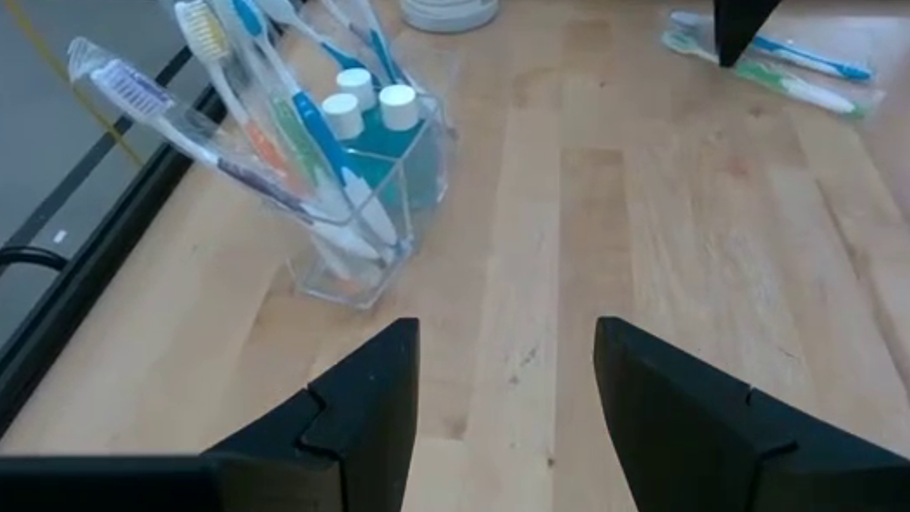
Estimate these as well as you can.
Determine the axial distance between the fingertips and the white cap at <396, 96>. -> Roughly 25.8cm.
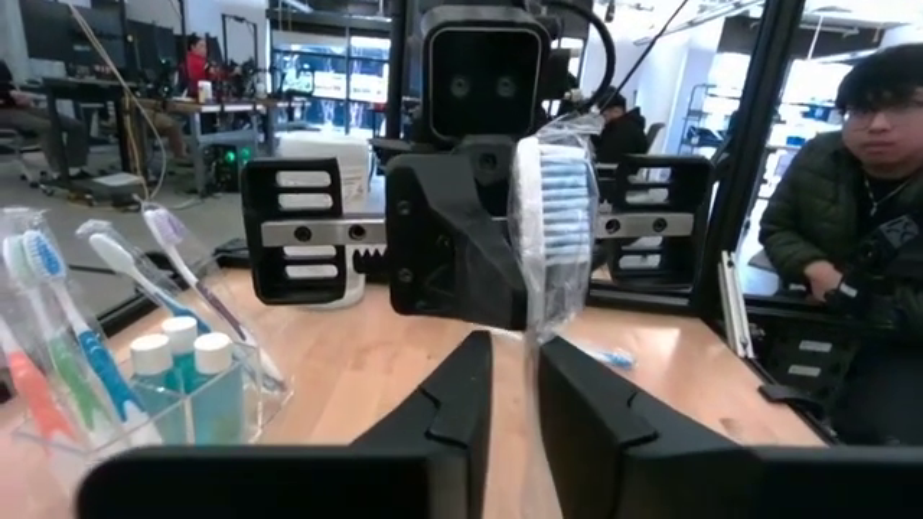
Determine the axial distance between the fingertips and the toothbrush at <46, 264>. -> Roughly 15.2cm.
